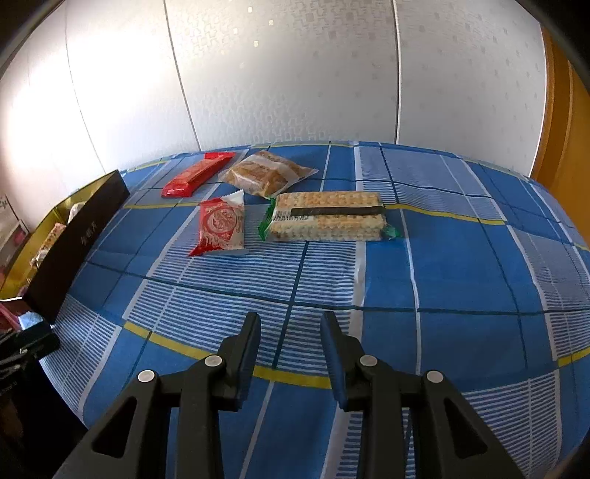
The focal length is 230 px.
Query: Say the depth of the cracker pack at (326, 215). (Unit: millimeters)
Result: about 167 millimeters
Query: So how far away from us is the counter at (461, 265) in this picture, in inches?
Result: about 5.4 inches
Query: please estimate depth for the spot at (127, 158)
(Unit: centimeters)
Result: about 44.5 centimeters
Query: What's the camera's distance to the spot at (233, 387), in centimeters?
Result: about 6.5 centimeters
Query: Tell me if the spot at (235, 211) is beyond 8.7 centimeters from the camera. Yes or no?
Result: yes
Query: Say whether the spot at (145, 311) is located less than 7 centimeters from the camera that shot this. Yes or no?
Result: no
